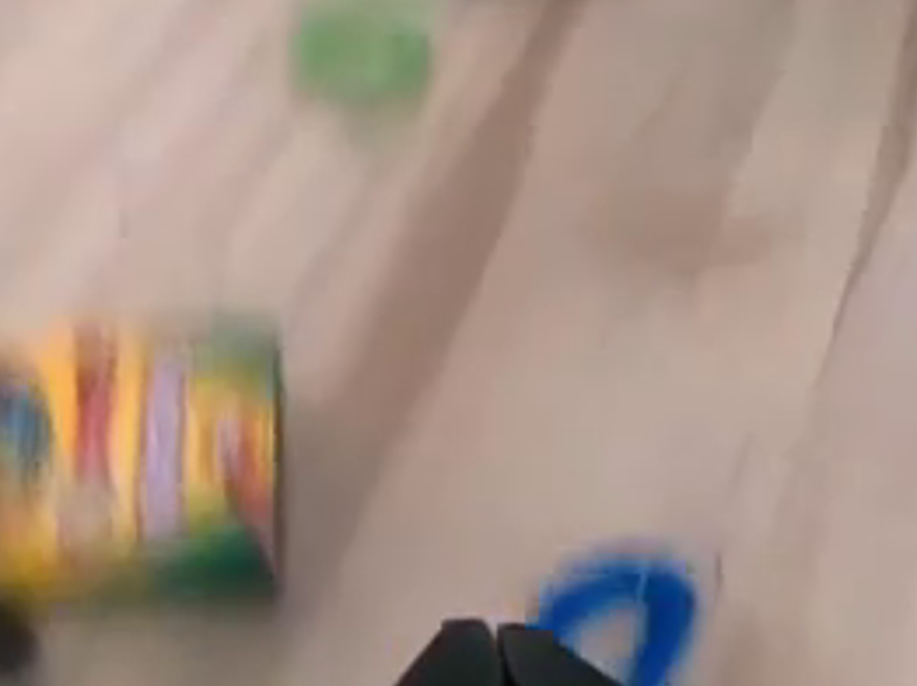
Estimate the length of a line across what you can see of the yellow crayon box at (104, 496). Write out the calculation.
Real span ≈ 7.9 cm
Edge pixels: (98, 323), (108, 596)
Span in the image = √((108 − 98)² + (596 − 323)²) = 273 px
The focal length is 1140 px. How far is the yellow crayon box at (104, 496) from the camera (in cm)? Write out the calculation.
Distance = focal length × real span / span in the image = 1140 × 7.9 / 273 = 33.0 cm
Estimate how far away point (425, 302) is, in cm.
36.5
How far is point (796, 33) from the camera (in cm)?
42.8
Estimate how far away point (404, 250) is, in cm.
37.5
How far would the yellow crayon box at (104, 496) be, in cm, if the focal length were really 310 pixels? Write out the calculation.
Distance = focal length × real span / span in the image = 310 × 7.9 / 273 = 9.0 cm
